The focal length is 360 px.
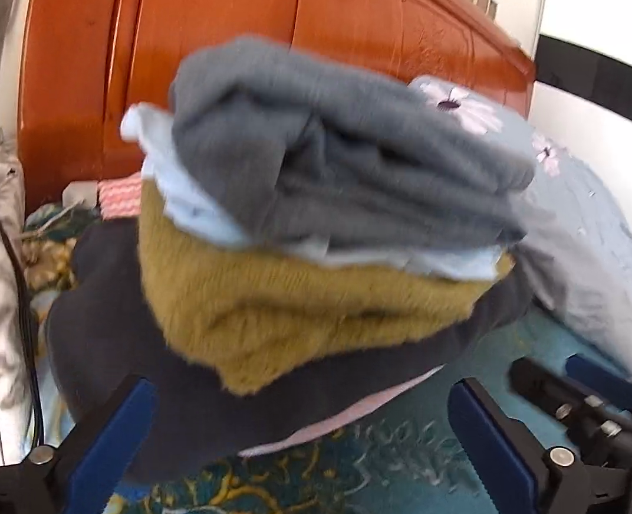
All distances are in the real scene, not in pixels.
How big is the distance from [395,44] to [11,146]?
77.0 cm

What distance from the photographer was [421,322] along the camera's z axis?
0.689ft

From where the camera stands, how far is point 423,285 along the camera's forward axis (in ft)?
0.636

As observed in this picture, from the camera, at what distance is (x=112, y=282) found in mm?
182

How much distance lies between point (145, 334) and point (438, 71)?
3.030 ft

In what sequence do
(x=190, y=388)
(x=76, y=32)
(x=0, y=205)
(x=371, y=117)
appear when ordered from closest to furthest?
1. (x=371, y=117)
2. (x=190, y=388)
3. (x=0, y=205)
4. (x=76, y=32)

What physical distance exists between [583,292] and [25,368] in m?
0.651

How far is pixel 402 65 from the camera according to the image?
72.8 centimetres

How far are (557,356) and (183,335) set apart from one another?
46.7 centimetres

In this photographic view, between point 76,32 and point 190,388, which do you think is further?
point 76,32

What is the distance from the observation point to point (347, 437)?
0.776 ft

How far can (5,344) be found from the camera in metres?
0.159

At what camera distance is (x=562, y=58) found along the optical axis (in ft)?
4.368

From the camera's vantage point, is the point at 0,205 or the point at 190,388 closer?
the point at 190,388

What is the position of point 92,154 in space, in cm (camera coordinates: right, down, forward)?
(-31.8, -15.0, 43.6)

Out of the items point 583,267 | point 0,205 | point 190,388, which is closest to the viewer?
point 190,388

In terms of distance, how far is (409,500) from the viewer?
197 millimetres

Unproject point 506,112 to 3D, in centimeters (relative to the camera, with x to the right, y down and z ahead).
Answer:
(45.3, -34.4, 72.9)

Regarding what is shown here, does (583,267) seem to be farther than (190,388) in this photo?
Yes

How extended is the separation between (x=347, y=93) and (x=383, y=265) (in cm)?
8.3

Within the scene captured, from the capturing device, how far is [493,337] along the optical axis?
403mm

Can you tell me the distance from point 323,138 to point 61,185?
466mm

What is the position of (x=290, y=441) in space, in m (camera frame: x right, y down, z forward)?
(-0.016, 0.121, 0.217)
